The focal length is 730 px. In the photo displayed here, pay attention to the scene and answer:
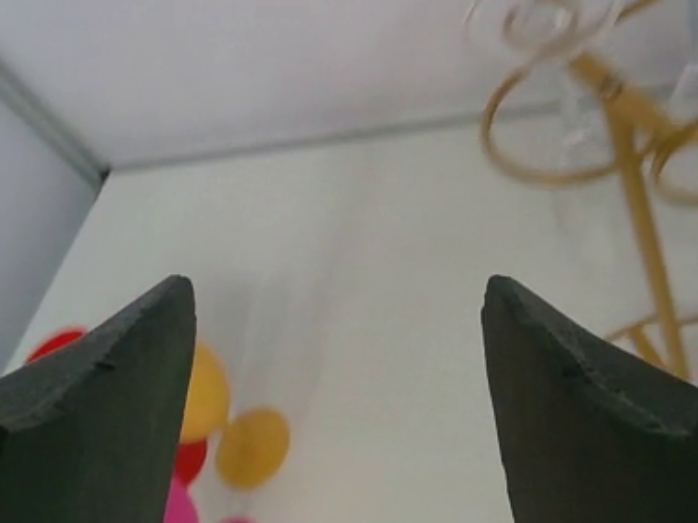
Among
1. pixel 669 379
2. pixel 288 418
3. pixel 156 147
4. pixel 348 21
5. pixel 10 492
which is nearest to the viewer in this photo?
pixel 10 492

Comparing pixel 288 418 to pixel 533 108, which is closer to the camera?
pixel 288 418

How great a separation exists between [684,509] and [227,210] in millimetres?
822

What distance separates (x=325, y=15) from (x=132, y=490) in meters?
0.690

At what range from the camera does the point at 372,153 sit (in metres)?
0.814

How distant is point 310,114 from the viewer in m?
0.867

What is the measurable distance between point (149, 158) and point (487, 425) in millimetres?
637

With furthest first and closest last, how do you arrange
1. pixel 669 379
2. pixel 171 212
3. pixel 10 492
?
pixel 171 212 → pixel 669 379 → pixel 10 492

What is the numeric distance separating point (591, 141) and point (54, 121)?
2.338ft

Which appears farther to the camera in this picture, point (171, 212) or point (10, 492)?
point (171, 212)

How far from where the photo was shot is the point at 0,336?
0.942 meters

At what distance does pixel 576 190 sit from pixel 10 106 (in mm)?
733

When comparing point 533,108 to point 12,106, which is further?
point 12,106

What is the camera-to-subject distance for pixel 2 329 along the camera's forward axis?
3.098 ft

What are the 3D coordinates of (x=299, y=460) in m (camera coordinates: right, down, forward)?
(-0.042, 0.169, 0.633)

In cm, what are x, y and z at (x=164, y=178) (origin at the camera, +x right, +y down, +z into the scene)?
(-24.5, -11.0, 95.6)

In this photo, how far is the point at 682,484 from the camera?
0.065 m

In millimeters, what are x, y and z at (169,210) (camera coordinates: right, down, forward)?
(-226, -65, 911)

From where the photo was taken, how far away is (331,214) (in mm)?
787

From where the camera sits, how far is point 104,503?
9.4 cm

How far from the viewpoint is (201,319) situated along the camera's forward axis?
0.778 metres

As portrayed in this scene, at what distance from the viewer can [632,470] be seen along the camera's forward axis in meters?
0.075

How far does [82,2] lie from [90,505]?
81.6cm
